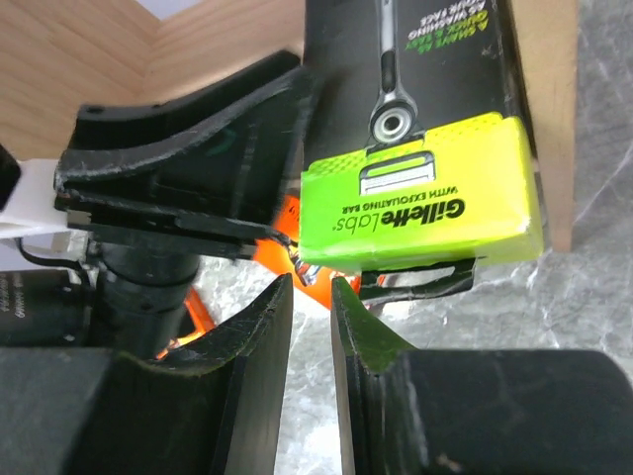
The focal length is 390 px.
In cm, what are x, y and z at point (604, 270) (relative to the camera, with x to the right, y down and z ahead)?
(24.6, 3.1, 33.6)

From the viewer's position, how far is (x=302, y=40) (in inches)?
11.78

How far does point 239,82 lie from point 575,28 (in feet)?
0.508

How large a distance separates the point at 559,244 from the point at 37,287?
1.240 feet

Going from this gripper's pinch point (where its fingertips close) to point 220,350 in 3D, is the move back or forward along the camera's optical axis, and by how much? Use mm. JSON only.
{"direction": "back", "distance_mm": 70}

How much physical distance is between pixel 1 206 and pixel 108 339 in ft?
0.307

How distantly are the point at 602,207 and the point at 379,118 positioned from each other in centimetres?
28.8

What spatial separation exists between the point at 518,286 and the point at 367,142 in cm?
27.1

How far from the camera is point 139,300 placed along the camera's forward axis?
0.220 metres

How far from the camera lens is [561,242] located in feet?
1.064

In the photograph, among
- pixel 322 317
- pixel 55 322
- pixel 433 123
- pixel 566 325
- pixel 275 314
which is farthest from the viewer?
pixel 322 317

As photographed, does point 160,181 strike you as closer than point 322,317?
Yes

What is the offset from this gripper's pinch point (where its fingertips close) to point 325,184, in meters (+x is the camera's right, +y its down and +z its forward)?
(0.006, -0.042, 0.031)

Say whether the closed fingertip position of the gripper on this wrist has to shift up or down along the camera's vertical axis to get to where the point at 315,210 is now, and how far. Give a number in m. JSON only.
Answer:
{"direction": "up", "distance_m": 0.030}

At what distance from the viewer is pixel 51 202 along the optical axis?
0.597 ft

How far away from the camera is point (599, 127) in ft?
1.194

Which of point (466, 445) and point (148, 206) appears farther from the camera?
point (148, 206)

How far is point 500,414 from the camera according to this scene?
0.099ft

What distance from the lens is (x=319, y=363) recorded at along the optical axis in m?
0.460

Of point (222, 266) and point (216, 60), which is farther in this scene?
point (222, 266)

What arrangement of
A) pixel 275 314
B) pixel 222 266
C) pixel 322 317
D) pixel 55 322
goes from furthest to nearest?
pixel 222 266 → pixel 322 317 → pixel 55 322 → pixel 275 314

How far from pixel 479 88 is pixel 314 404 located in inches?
15.72

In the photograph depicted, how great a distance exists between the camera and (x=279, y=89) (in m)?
0.184

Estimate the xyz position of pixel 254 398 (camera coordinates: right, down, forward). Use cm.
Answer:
(-1.6, 3.8, 9.0)

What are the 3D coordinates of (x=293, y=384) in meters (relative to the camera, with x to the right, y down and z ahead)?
(-0.038, 0.181, 0.472)

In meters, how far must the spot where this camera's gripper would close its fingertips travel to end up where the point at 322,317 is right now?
0.334

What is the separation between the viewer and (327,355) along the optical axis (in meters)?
0.457
